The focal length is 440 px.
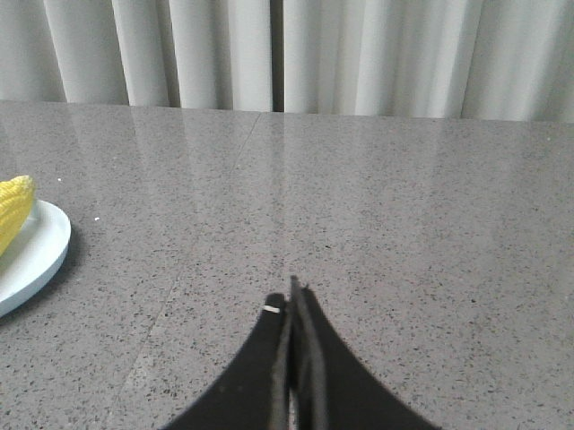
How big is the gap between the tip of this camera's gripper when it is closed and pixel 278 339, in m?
0.030

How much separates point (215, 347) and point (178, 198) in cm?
21.6

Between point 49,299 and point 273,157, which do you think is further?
point 273,157

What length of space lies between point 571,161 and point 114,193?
1.811 ft

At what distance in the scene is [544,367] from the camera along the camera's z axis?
290 millimetres

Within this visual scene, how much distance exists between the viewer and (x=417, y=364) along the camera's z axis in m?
0.293

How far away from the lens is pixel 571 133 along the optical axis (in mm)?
640

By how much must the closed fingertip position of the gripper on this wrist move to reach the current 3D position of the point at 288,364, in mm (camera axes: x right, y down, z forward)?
(-2, -1, -32)

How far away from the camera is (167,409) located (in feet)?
0.871

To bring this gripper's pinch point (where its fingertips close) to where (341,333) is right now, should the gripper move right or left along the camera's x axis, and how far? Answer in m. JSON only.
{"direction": "right", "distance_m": 0.038}

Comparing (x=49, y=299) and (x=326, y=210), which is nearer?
(x=49, y=299)

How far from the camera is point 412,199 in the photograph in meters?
0.479

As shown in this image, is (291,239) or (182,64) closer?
(291,239)

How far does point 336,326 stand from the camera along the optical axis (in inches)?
12.65

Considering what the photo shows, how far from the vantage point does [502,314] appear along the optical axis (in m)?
0.332

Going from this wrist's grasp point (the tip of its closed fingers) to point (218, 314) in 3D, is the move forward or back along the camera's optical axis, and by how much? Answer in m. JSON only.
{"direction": "forward", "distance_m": 0.214}

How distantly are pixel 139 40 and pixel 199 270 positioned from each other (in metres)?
0.476

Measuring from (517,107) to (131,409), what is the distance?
671mm

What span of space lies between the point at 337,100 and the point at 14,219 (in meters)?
0.505

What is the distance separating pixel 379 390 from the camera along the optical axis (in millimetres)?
71

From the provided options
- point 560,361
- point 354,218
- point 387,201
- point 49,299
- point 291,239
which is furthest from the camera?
point 387,201

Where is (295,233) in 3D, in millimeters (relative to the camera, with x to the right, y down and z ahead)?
(11, 28, 422)

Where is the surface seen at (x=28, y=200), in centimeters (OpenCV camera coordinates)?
(-22.8, -0.4, 39.7)

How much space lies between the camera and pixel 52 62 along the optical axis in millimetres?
756

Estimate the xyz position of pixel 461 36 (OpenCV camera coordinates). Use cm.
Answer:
(25.5, -24.2, 64.0)

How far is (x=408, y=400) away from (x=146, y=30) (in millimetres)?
647

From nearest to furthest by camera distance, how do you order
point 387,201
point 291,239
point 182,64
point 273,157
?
point 291,239, point 387,201, point 273,157, point 182,64
